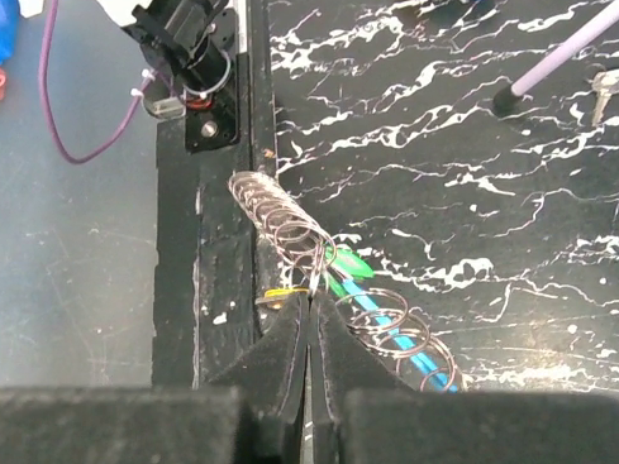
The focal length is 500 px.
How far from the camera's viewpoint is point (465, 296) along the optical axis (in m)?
0.448

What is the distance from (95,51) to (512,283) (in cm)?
63.9

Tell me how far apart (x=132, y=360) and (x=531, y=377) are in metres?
0.401

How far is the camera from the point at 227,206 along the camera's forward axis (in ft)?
1.846

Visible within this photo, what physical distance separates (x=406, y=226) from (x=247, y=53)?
1.008ft

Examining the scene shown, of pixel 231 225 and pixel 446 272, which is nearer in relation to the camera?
pixel 446 272

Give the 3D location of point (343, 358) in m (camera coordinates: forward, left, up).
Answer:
(0.093, -0.006, -0.024)

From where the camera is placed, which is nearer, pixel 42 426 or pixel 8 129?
pixel 42 426

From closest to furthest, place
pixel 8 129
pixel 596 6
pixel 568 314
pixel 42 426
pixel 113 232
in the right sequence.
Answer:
pixel 42 426
pixel 568 314
pixel 596 6
pixel 113 232
pixel 8 129

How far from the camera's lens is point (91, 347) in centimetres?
56.3

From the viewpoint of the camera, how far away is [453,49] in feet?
1.732

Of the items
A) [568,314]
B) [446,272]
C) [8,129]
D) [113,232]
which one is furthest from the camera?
[8,129]

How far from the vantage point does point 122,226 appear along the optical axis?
60.1 centimetres

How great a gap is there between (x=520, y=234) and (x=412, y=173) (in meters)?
0.120

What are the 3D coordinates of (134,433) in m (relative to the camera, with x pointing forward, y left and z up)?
(0.032, 0.011, -0.013)

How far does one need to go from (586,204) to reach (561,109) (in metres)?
0.099

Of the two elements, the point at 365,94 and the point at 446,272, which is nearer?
the point at 446,272

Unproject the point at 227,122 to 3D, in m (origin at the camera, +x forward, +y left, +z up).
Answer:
(0.590, 0.097, 0.130)

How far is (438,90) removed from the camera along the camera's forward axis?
51.9 cm

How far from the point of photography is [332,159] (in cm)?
53.5

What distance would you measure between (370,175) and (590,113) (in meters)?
0.215

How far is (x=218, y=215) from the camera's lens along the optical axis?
22.14 inches

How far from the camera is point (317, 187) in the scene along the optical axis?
0.531m
